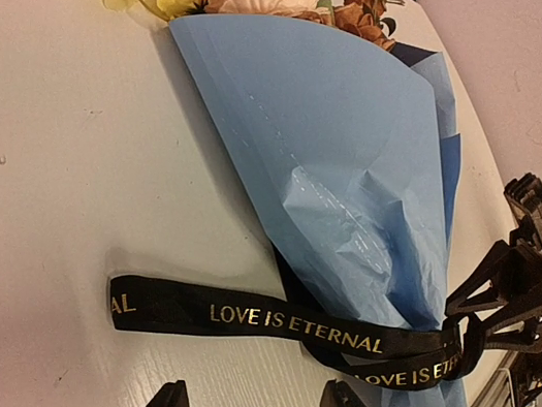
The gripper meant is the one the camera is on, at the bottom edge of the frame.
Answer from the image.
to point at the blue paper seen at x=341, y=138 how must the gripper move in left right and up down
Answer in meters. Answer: 0.042 right, then 0.048 up
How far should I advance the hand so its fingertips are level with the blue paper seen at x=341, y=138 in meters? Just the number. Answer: 0.114
